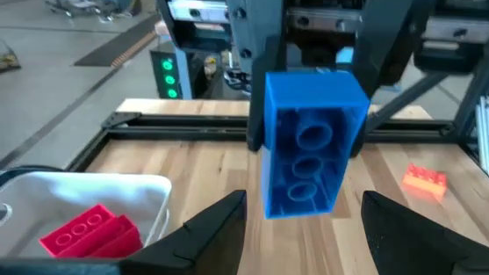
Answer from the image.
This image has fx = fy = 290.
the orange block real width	3.9 centimetres
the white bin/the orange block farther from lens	the orange block
